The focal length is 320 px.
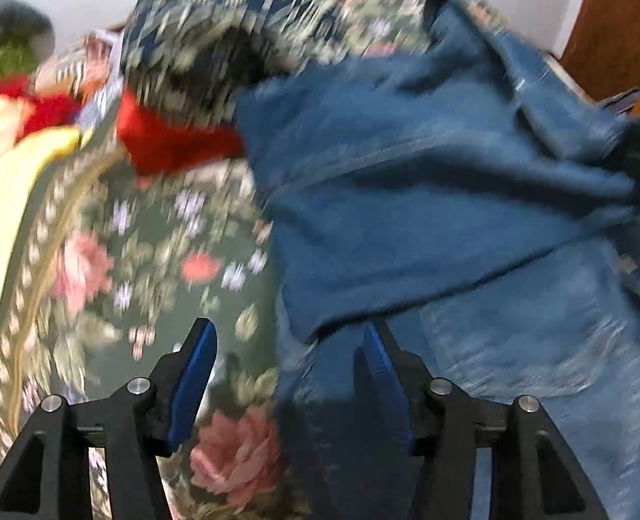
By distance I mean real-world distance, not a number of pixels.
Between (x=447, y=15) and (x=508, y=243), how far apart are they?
21.0 centimetres

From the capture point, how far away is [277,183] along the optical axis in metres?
0.204

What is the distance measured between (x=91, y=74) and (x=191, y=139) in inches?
26.50

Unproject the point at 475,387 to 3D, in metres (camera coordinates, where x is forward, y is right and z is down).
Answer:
(0.119, 0.070, 0.057)

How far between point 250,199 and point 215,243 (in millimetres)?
53

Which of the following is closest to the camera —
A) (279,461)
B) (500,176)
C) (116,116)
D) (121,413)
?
(121,413)

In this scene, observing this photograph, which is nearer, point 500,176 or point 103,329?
point 103,329

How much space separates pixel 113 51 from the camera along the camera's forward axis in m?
0.335

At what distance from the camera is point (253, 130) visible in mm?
203

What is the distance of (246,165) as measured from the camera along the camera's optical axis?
0.821 ft

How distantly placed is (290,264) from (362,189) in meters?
0.064

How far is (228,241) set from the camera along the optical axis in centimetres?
19.8

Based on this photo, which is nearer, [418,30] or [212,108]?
[212,108]

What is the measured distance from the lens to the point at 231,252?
0.194 m

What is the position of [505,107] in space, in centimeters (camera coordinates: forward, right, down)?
(22.5, 17.3, -13.4)

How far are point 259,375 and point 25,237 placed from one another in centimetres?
20.5

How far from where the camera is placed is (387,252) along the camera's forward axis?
170 mm

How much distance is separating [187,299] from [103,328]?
0.057 metres

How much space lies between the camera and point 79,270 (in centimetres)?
15.9

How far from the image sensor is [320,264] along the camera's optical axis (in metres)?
0.174

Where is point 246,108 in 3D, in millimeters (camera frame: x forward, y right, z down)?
(195, -49, -105)

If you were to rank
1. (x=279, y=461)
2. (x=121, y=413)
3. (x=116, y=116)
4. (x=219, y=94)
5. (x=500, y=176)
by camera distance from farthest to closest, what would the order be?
1. (x=116, y=116)
2. (x=219, y=94)
3. (x=500, y=176)
4. (x=279, y=461)
5. (x=121, y=413)
